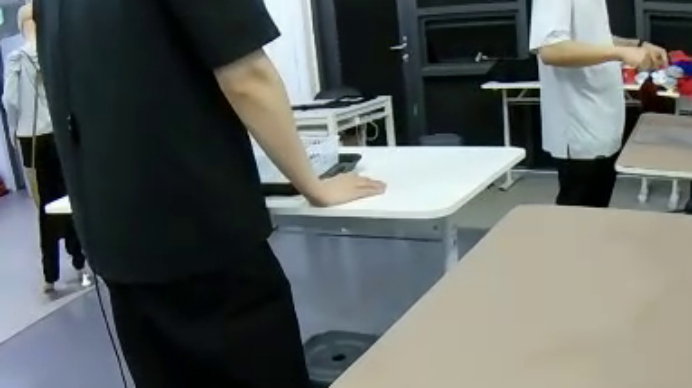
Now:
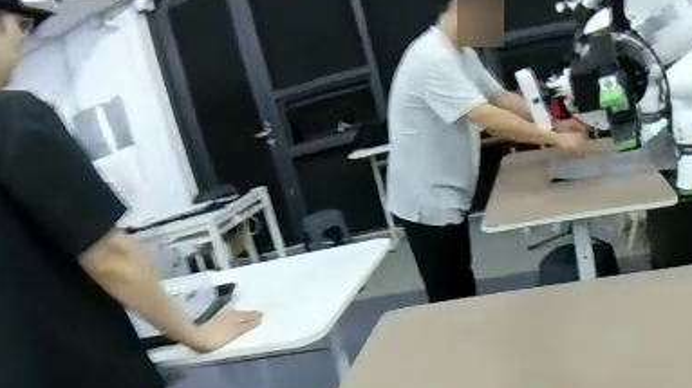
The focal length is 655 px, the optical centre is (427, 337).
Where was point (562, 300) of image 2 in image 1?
out of view
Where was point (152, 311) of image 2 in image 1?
[279, 150]
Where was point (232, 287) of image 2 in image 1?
[356, 158]
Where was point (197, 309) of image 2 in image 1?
[318, 168]
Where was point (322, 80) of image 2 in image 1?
[468, 7]
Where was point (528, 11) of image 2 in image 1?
out of view
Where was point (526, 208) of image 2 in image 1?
[661, 159]
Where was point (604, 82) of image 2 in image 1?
out of view
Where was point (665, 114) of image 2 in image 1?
out of view
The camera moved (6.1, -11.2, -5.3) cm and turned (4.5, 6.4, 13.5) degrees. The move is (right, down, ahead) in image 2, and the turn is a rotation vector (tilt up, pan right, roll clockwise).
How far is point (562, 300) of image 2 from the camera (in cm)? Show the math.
Same point in image 1: out of view, so can't triangulate
Estimated depth ≈ 103.2 cm
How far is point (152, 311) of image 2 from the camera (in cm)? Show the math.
Same point in image 1: (279, 150)
Lens distortion: too large to triangulate
Estimated depth ≈ 110.3 cm
